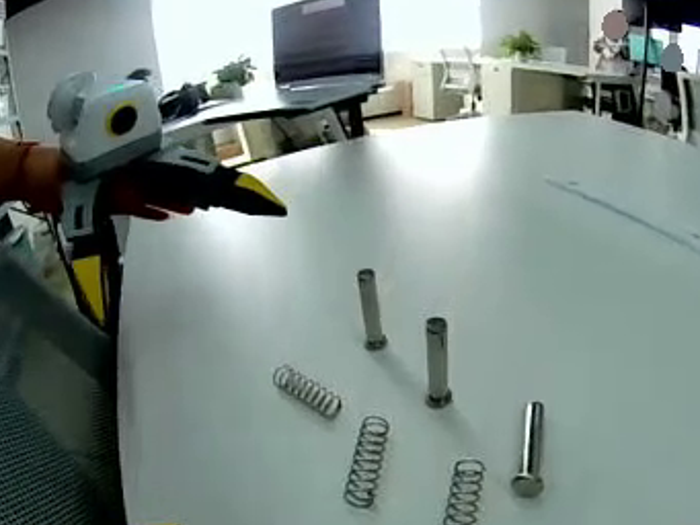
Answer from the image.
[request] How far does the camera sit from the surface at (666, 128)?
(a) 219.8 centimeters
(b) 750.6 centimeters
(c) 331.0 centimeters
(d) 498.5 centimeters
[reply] (c)
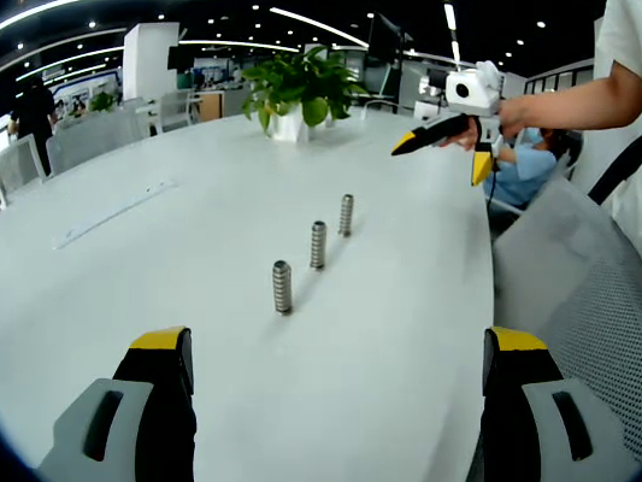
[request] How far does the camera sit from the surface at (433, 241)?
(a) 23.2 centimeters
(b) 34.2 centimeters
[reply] (b)
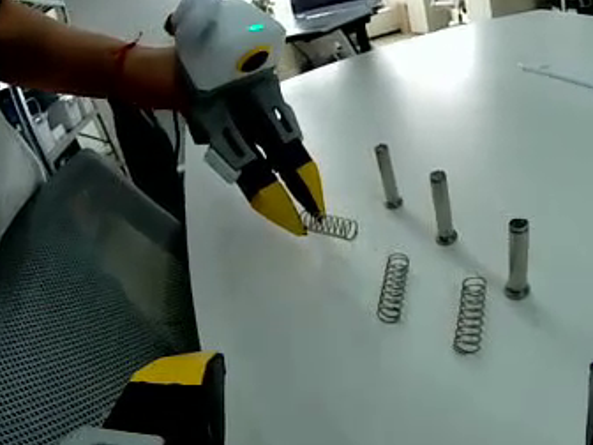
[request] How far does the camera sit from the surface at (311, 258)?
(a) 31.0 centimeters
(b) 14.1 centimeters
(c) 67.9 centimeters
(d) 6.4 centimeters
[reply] (a)
